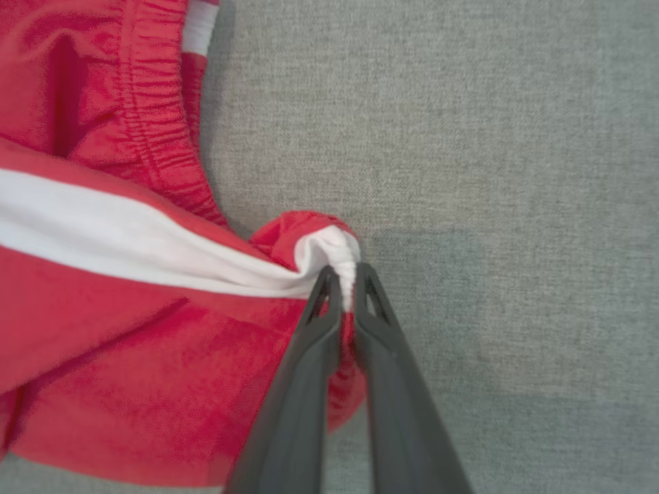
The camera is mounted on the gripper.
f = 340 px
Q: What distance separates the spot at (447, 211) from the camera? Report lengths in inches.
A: 4.6 inches
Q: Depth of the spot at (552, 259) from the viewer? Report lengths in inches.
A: 4.5 inches
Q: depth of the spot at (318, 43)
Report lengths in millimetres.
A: 124 millimetres
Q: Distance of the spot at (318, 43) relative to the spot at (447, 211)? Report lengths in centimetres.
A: 7.8 centimetres
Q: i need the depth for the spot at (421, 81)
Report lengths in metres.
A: 0.119 metres
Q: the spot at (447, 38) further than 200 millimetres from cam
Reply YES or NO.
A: NO
